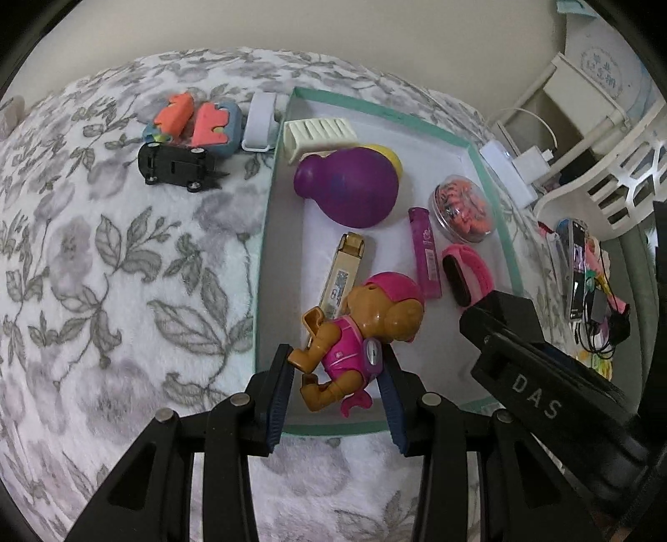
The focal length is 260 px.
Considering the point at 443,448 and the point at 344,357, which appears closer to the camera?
the point at 443,448

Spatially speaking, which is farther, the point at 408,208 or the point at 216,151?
the point at 408,208

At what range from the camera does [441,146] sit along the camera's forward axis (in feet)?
0.888

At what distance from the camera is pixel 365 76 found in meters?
0.301

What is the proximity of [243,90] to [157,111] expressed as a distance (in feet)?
0.345

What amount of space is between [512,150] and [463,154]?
288 millimetres

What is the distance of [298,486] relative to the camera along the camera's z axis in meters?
0.127

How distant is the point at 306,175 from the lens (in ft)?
0.531

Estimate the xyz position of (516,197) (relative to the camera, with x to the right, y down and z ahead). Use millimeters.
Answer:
(281, -135, 300)

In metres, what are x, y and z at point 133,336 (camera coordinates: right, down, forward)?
(-0.130, 0.033, 0.128)

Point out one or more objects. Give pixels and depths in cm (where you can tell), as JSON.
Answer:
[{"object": "purple bulb toy", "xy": [349, 187], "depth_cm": 14.9}, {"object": "black toy car", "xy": [177, 164], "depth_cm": 15.1}, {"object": "white band", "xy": [259, 121]}, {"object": "cream rack", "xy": [318, 132], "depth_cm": 15.8}, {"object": "gold packet", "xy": [344, 270], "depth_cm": 15.7}]

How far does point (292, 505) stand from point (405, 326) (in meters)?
0.139

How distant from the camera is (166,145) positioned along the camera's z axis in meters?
0.144

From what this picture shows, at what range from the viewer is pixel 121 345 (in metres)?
0.123

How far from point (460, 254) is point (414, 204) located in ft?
0.216

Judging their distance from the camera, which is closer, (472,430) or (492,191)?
(472,430)

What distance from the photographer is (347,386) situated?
0.097 meters

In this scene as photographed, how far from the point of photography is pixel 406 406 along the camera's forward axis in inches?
2.88
